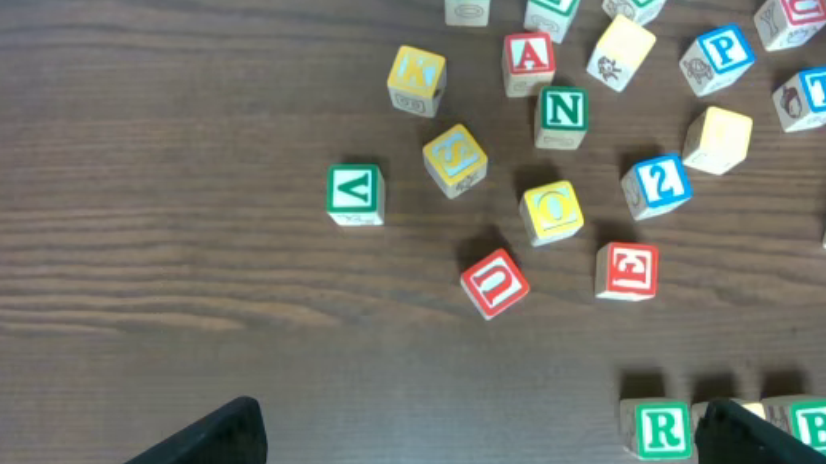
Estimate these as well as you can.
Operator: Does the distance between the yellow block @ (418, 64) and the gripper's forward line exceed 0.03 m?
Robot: yes
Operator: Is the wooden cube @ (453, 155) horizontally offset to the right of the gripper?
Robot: no
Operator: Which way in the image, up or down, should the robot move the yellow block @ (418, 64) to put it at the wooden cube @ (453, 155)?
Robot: down
